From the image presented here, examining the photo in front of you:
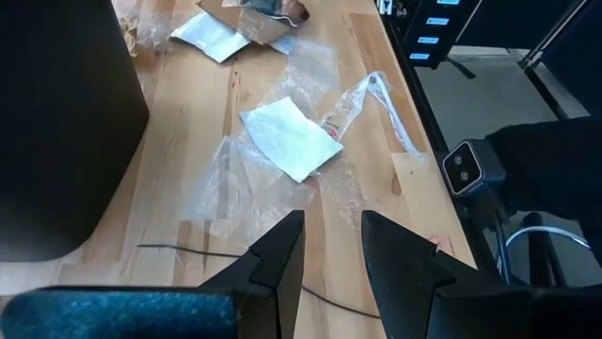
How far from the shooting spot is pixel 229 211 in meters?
0.286

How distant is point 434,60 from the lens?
2.329 feet

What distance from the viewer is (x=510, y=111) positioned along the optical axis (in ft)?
5.305

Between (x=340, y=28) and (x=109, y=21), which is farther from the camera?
(x=340, y=28)

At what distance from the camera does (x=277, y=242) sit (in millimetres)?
79

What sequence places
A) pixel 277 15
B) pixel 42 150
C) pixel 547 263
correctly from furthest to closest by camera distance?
pixel 547 263
pixel 277 15
pixel 42 150

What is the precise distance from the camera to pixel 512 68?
182.6 centimetres

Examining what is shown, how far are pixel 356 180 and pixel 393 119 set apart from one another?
0.350 ft

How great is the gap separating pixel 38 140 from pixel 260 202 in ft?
0.559

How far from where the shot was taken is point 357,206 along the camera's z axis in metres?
0.306

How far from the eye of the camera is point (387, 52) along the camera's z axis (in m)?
0.445

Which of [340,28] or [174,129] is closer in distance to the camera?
[174,129]

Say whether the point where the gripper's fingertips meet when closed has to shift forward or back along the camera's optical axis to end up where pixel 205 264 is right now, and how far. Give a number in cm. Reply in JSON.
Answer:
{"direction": "forward", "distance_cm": 14.9}

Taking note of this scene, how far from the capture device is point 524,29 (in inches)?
69.71

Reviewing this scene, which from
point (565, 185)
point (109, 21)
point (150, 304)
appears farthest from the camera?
point (565, 185)

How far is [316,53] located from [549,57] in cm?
206.9

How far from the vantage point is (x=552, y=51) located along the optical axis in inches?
70.07

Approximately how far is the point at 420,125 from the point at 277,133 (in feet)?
0.583

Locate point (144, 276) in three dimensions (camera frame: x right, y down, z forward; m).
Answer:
(-0.130, 0.085, 0.247)

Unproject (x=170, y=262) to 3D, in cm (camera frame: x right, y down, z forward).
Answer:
(-11.2, 7.6, 25.6)

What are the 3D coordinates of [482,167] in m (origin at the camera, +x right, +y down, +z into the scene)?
(0.166, -0.005, 0.282)

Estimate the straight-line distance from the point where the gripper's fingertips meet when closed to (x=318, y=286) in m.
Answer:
0.170

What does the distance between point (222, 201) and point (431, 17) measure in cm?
58.2

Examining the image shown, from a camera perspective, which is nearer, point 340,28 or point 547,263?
point 340,28

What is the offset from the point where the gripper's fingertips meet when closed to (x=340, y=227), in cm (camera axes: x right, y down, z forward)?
(2.5, 3.4, 18.2)

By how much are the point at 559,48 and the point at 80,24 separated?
7.620 feet

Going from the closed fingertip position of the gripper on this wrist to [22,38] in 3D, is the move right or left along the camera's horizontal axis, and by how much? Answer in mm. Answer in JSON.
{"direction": "left", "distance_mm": 159}
